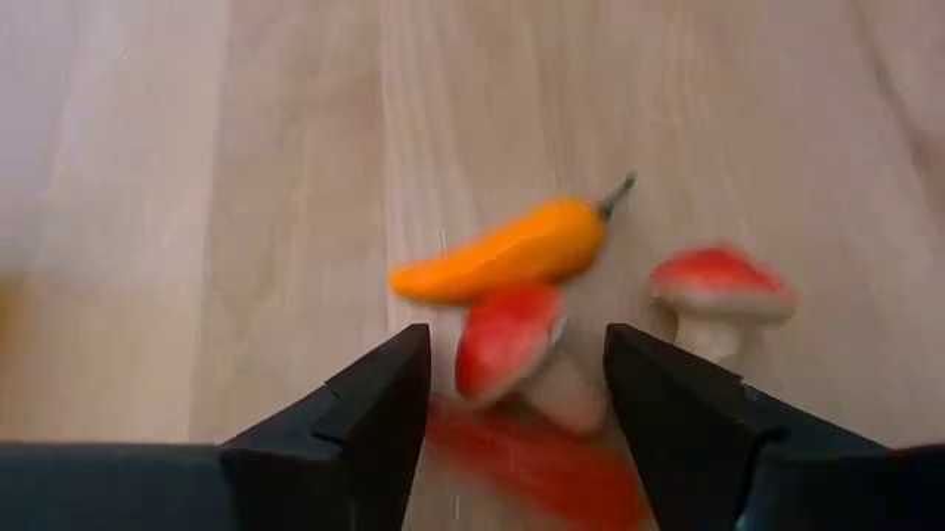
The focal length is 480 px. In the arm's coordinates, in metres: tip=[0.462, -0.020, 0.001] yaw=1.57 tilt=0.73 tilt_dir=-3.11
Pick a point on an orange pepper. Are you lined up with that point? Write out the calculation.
Orange pepper: pixel (508, 247)
Going straight down, the gripper lands at: (520, 353)
Error right in the picture: about -0.002 m
Error up in the picture: about 0.023 m
Picture right, in the arm's axes = (cos(yaw), sin(yaw)) = (cos(1.57), sin(1.57)) = (0.001, 1.000)
Picture up, in the arm's axes = (-sin(yaw), cos(yaw)) = (-1.000, 0.001)
Move = error right * picture right + error up * picture up = -0.002 * (0.001, 1.000) + 0.023 * (-1.000, 0.001) = (-0.023, -0.002) m
Goal = tip + move = (0.462, -0.020) + (-0.023, -0.002) = (0.439, -0.022) m
Distance to move = sqrt((-0.023)^2 + (-0.002)^2) = 0.023 m
Lined up (within 0.02 m)? 0.023 >= 0.02, so no
